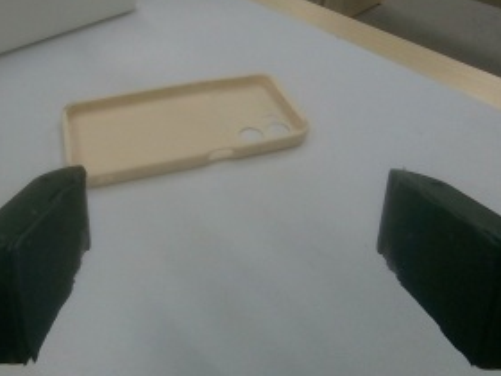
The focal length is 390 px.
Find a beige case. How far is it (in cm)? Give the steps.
Location: (154, 131)
Edges: (66, 148), (292, 107)
Size in the image = √((292 − 66)² + (148 − 107)²) = 230 px
Physical size ≈ 16.7 cm
Depth = focal length × physical size ÷ size in the image = 390 × 16.7 ÷ 230 = 28.3 cm
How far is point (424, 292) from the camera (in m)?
0.081
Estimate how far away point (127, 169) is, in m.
0.245
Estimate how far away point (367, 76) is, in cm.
34.1
